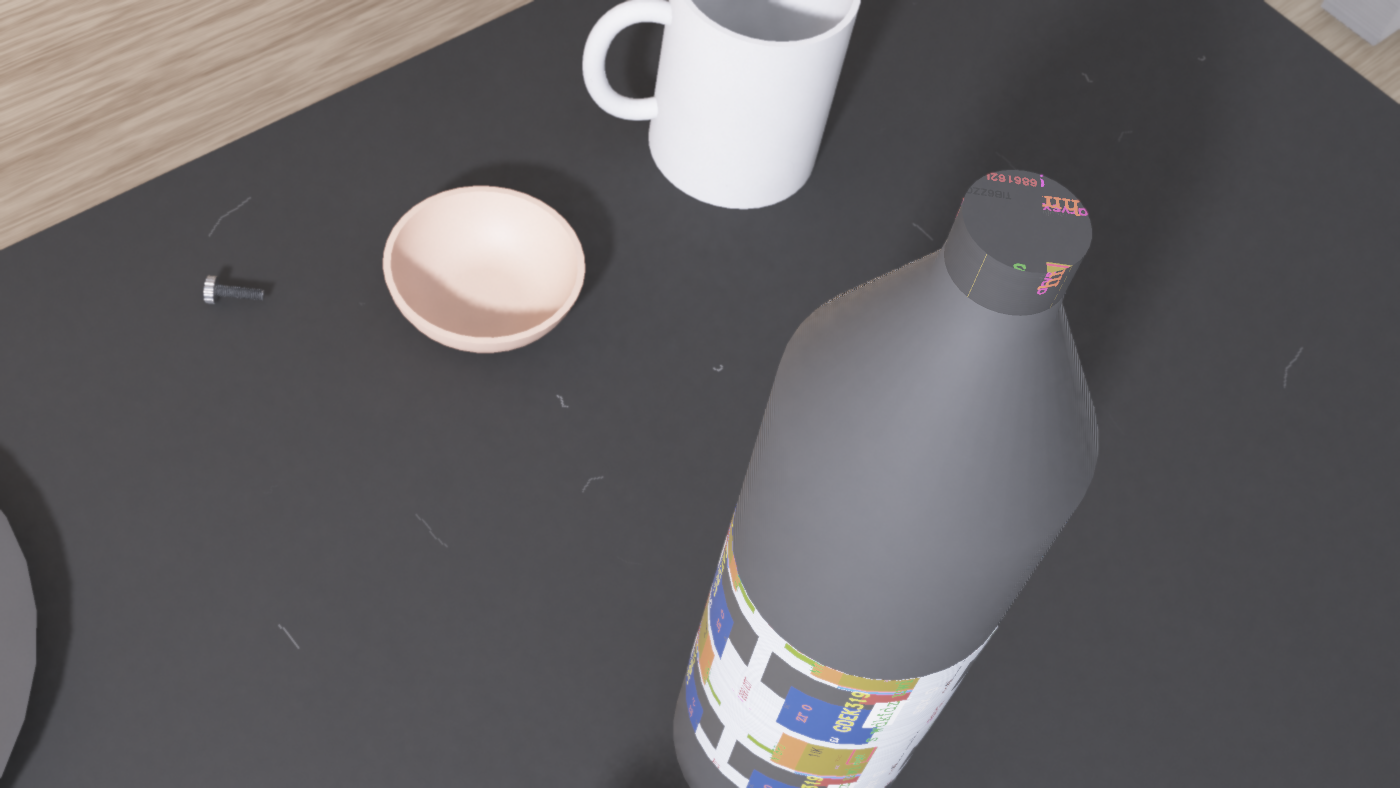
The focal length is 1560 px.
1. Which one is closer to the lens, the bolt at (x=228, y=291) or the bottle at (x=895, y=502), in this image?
the bottle
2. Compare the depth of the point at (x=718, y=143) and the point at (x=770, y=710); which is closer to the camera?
the point at (x=770, y=710)
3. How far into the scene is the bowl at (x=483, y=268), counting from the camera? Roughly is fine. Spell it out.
twenty-eight inches
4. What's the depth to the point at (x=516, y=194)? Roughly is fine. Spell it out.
twenty-eight inches
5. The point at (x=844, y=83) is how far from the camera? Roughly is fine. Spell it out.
thirty-two inches
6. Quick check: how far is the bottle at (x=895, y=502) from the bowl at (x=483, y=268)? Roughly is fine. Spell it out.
fourteen inches
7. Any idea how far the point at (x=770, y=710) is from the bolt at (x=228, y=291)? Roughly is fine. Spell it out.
thirteen inches
